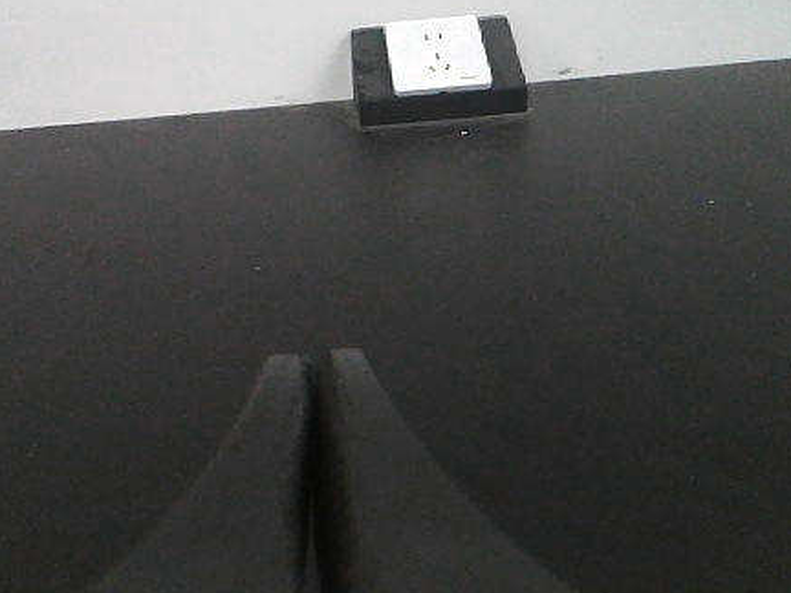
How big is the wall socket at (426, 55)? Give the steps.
Real size: about 8.4 cm
Edge pixels: (389, 59), (483, 51)
Size in the image = sqrt((483 - 389)^2 + (59 - 51)^2) = 94 px
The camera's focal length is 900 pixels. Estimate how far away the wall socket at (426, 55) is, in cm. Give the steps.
Distance = focal length * real size / size in the image = 900 * 8.4 / 94 = 80.4 cm
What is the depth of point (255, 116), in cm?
83.8
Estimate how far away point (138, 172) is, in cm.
71.6
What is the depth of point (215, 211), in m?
0.63
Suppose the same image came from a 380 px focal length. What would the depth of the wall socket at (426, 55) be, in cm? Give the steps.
Distance = focal length * real size / size in the image = 380 * 8.4 / 94 = 34.0 cm
